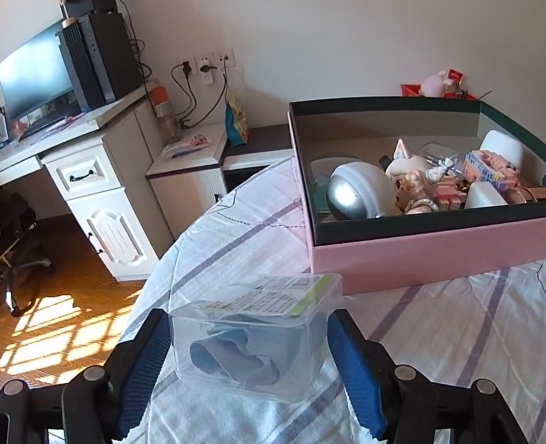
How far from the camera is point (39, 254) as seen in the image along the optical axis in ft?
4.72

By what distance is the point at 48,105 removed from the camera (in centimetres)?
111.5

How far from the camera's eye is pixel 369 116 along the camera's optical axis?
34.2 cm

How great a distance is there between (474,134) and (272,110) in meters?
1.05

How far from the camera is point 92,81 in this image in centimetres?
85.3

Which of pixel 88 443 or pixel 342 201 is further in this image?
pixel 342 201

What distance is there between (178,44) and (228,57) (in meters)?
0.23

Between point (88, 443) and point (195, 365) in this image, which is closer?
point (88, 443)

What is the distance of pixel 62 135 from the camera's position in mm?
777

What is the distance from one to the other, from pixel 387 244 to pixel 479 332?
0.09 meters

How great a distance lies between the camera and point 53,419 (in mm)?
49

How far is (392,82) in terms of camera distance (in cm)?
117.5

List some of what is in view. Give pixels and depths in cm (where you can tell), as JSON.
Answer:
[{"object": "striped bedspread", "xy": [471, 353], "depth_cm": 13.5}, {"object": "silver ball", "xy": [354, 197], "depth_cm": 16.8}, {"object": "pink storage box", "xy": [445, 252], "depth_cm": 16.4}, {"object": "desk", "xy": [60, 151], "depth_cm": 79.9}, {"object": "clear plastic box", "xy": [253, 353]}]

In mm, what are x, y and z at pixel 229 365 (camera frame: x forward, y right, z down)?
(110, -17, 58)

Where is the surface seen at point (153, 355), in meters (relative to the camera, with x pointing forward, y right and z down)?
(0.087, -0.040, 0.045)

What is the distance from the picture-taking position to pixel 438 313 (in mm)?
161

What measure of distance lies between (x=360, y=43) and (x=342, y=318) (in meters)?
1.31

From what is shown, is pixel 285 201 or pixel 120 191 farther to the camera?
pixel 120 191
